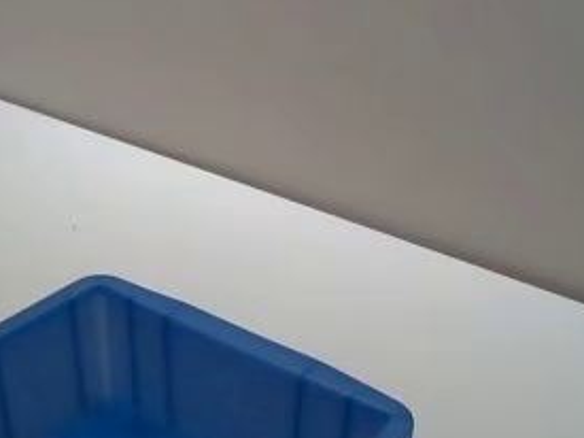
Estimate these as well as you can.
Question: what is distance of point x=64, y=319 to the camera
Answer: 386 mm

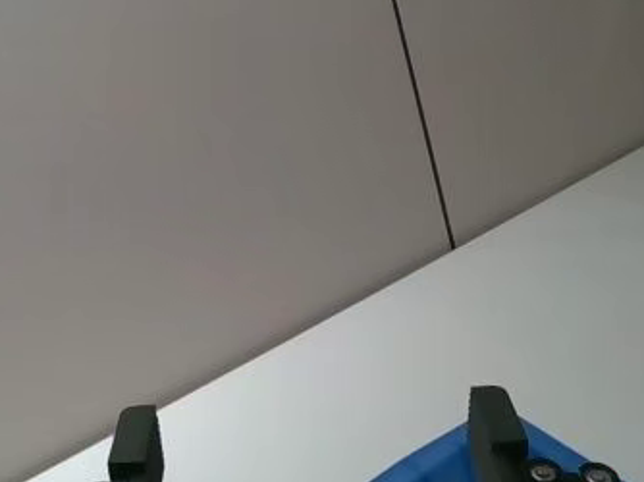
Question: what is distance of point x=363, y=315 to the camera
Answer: 613 mm

